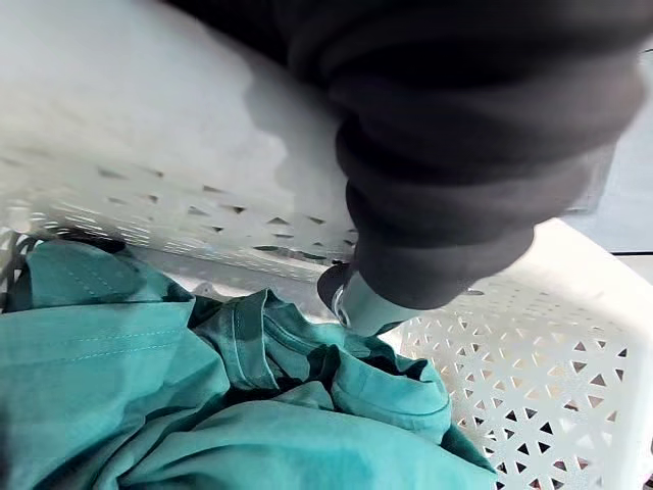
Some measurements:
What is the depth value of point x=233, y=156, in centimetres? 6.1 centimetres
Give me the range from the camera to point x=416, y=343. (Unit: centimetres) 25.9 centimetres
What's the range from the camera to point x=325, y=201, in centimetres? 7.1 centimetres
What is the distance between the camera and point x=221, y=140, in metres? 0.058 metres
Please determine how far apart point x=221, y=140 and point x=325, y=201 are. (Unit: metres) 0.025 metres
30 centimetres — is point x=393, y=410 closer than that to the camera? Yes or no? yes
